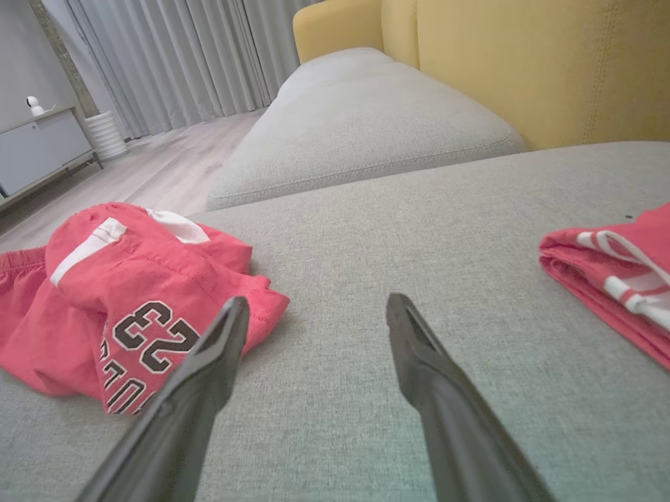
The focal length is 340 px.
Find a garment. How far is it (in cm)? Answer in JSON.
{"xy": [116, 299], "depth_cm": 18.6}
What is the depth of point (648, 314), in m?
0.147
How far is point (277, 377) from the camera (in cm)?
18.1
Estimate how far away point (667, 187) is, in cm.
25.1
